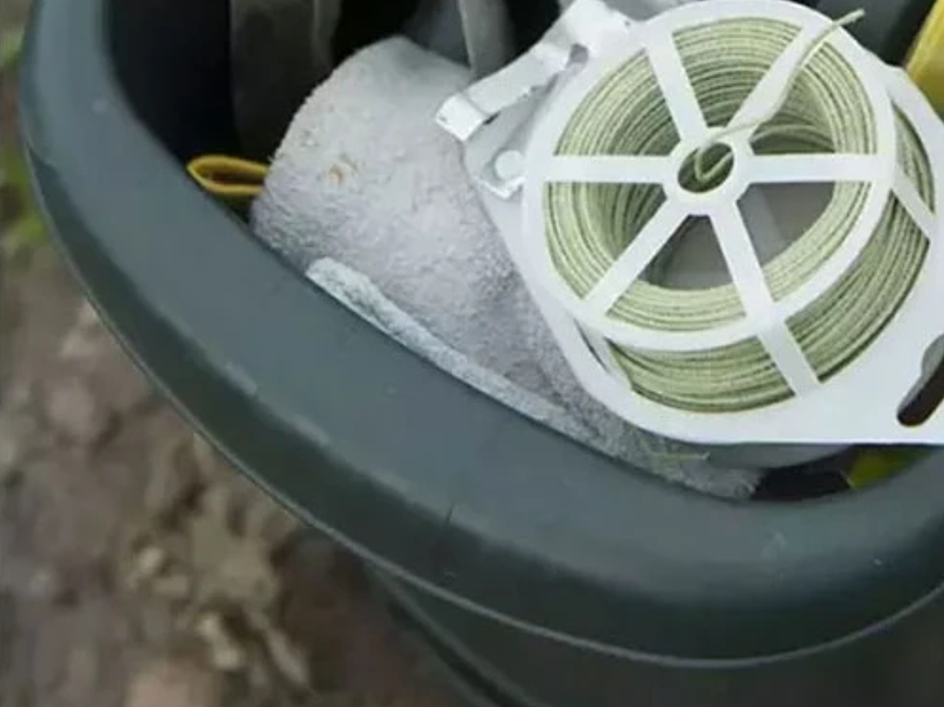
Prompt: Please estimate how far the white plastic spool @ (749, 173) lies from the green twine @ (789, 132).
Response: 2.2 centimeters

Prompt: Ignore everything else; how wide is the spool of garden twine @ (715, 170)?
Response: 8.5 centimeters

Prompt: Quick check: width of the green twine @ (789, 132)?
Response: 8.1 centimeters

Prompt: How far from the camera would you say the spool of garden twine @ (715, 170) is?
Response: 73.6 centimeters

